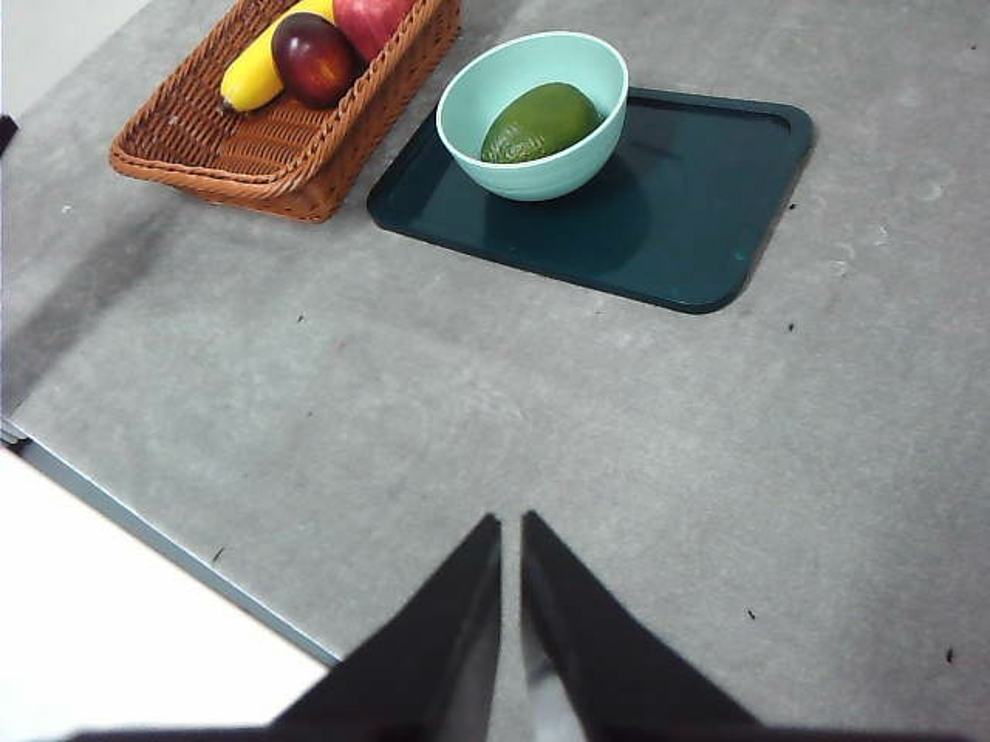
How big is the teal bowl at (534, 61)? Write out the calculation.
Real span ≈ 11.7 cm
Opposite edges: (472, 178), (606, 43)
Span in pixels = √((606 - 472)² + (178 - 43)²) = 190 px
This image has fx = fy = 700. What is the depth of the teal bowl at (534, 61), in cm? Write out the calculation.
Depth = focal length × real span / span in pixels = 700 × 11.7 / 190 = 43.1 cm
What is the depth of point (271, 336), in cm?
45.6
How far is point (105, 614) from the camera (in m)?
0.379
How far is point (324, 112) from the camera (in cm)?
55.8
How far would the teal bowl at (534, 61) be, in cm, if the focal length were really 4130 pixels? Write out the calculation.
Depth = focal length × real span / span in pixels = 4130 × 11.7 / 190 = 254.3 cm
